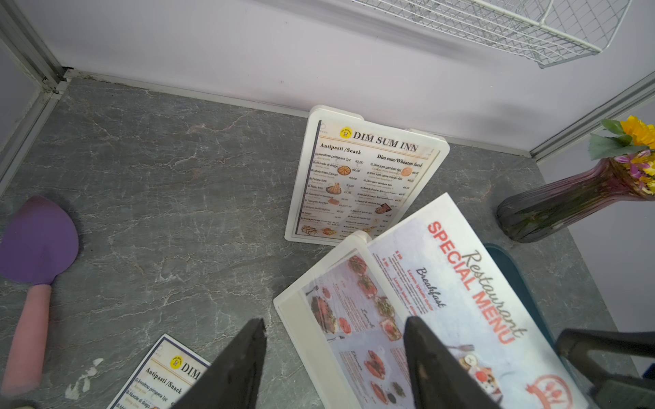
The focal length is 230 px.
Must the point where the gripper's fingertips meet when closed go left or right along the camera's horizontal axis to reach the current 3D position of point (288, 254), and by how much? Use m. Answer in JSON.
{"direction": "left", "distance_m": 0.068}

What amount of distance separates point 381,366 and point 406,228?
4.65 inches

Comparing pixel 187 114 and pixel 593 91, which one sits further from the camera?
pixel 593 91

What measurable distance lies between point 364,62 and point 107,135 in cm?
46.1

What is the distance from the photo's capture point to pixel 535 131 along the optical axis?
65.2 centimetres

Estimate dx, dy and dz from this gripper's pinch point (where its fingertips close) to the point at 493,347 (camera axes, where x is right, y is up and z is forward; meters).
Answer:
(0.099, -0.032, 0.044)

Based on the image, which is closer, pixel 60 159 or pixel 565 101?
pixel 60 159

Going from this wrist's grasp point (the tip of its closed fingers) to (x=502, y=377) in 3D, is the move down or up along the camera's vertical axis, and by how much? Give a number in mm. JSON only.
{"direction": "down", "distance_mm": 43}

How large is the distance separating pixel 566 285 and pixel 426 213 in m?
0.590

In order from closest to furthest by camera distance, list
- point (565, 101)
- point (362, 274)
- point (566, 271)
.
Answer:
point (362, 274) → point (566, 271) → point (565, 101)

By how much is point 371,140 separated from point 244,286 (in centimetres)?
26.3

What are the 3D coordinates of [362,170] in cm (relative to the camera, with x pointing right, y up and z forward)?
(4.1, 3.7, 28.9)

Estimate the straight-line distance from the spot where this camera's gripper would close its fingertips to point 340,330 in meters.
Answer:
0.160

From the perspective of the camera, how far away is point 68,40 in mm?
386

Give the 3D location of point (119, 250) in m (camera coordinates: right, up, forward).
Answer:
(-0.289, -0.062, 0.315)

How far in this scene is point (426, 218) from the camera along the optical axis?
0.187m

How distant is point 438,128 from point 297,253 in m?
0.487

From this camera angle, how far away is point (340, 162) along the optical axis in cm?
27.8

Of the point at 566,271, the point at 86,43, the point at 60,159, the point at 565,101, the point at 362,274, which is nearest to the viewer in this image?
the point at 362,274

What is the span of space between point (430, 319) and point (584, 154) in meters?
0.783

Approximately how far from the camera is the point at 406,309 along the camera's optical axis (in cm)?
18.0

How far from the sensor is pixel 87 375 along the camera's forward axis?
25.8 centimetres

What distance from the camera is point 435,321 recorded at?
0.166 meters

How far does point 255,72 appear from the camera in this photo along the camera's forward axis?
448 mm

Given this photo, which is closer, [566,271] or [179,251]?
[179,251]

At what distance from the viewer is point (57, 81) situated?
38.9cm

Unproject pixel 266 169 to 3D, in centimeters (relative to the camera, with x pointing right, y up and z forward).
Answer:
(-11.9, 5.7, 42.8)
